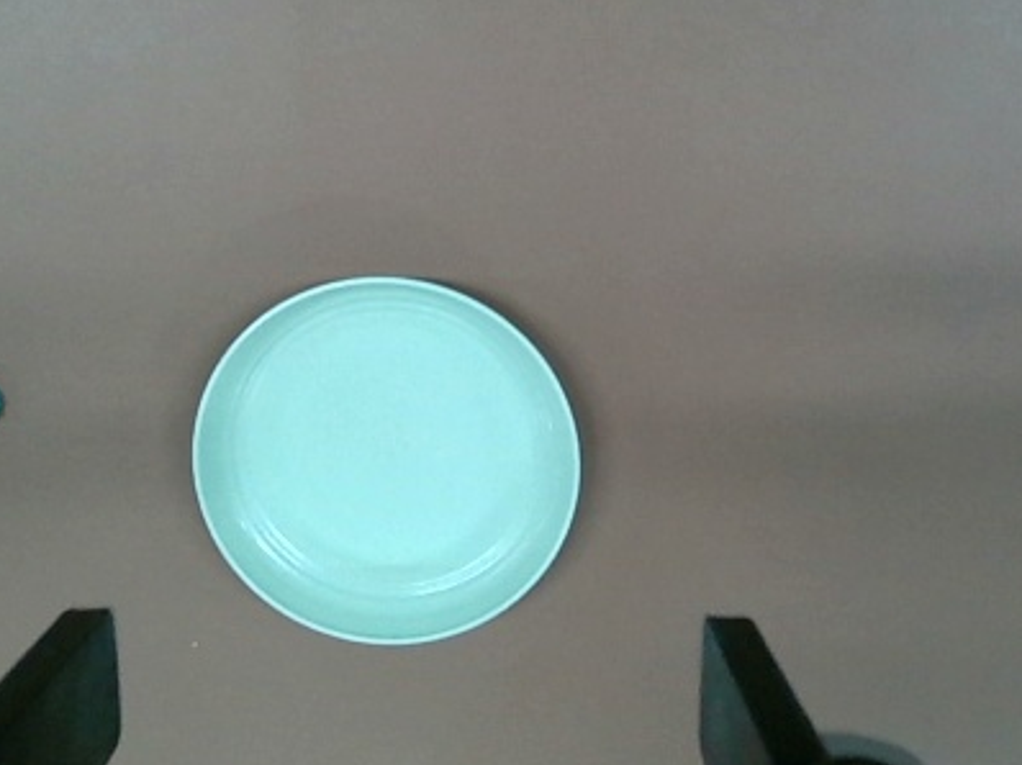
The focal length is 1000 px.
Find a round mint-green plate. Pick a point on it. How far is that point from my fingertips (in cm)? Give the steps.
Where the fingertips would meet: at (418, 637), depth ≈ 16.4 cm
Round mint-green plate: at (383, 440), depth ≈ 52.4 cm
Forward = object depth − fingertip depth = 52.4 − 16.4 = 36.0 cm
Right of the fingertips ≈ -4.2 cm
Down from the fingertips ≈ 2.7 cm
Total distance = √(forward² + right² + down²) = √(36.0² + (-4.2)² + 2.7²) = 36.3 cm
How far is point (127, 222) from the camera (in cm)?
51.3
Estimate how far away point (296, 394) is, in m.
0.519
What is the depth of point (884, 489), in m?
0.522
